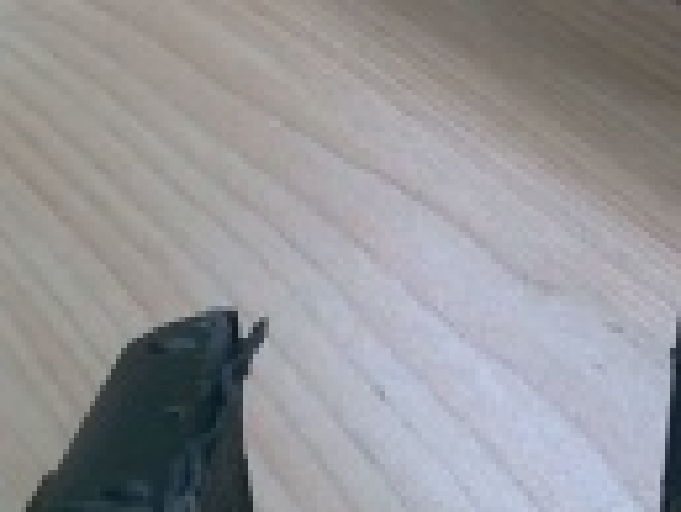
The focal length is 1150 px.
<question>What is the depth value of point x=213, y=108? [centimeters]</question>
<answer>Looks like 24.5 cm.</answer>
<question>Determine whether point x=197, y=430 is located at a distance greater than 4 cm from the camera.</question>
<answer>Yes</answer>
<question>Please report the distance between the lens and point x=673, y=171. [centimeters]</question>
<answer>Roughly 20.6 cm from the viewpoint.</answer>
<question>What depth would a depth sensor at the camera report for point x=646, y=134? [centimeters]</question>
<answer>Estimated at 21.2 cm.</answer>
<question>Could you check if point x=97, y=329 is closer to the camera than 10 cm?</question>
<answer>No</answer>
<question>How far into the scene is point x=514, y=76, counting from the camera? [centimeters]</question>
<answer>Roughly 22.8 cm from the viewpoint.</answer>
